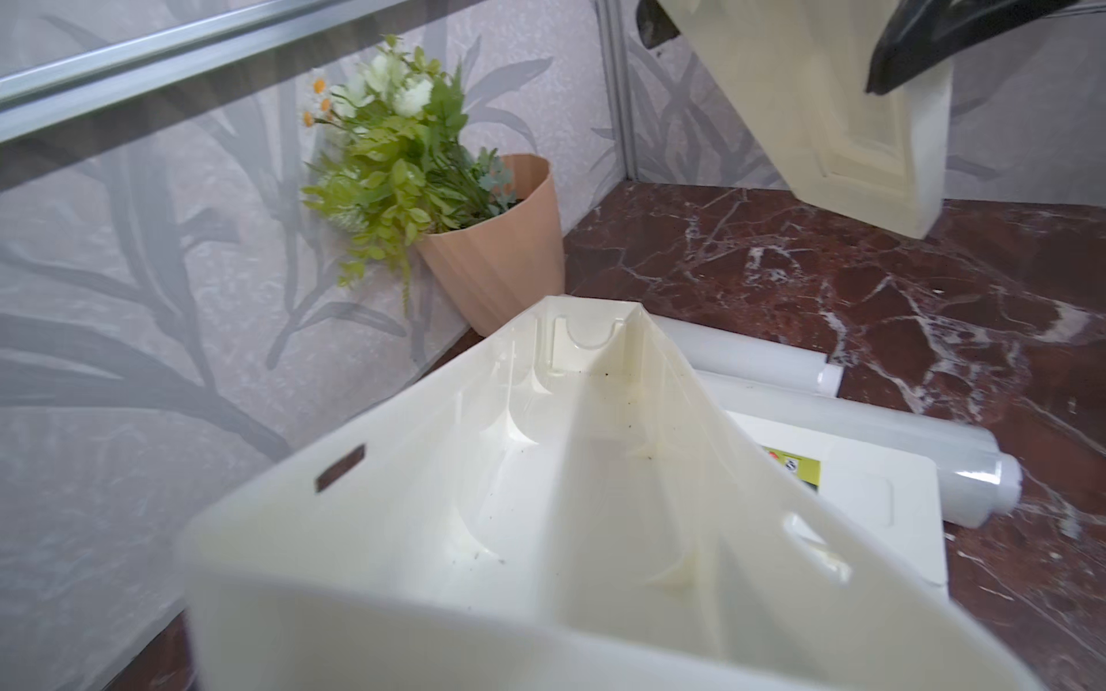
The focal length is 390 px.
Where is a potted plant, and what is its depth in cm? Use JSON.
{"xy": [405, 190], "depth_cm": 37.3}
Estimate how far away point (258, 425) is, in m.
0.456
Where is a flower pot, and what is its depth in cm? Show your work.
Pixel: (497, 262)
Edges: (442, 286), (557, 208)
Span in the image = sqrt((557 - 442)^2 + (286 - 208)^2) = 139 px
Physical span: about 17.1 cm
Distance from the camera = focal length * physical span / span in the image = 390 * 17.1 / 139 = 48.0 cm
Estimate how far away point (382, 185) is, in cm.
36.9
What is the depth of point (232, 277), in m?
0.405
